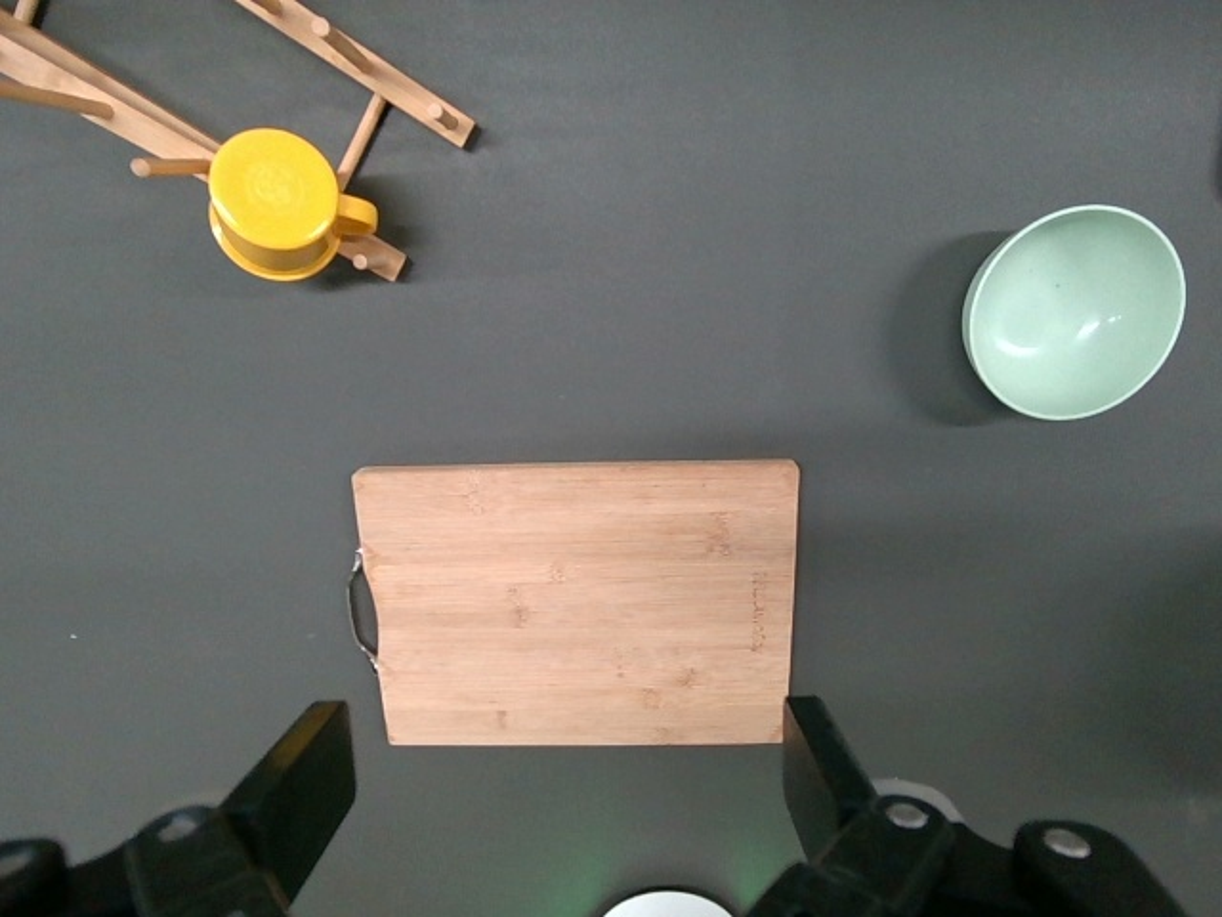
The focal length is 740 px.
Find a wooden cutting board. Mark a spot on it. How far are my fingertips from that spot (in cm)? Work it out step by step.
Where the fingertips would meet: at (570, 746), depth ~ 16.4 cm
Wooden cutting board: at (562, 602), depth ~ 57.7 cm
Forward = object depth - fingertip depth = 57.7 - 16.4 = 41.3 cm
Right of the fingertips ~ -3.2 cm
Down from the fingertips ~ 4.4 cm
Total distance = sqrt(forward**2 + right**2 + down**2) = sqrt(41.3**2 + (-3.2)**2 + 4.4**2) = 41.7 cm
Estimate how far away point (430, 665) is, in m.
0.596
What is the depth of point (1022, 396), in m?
0.499
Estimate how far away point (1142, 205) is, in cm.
49.8
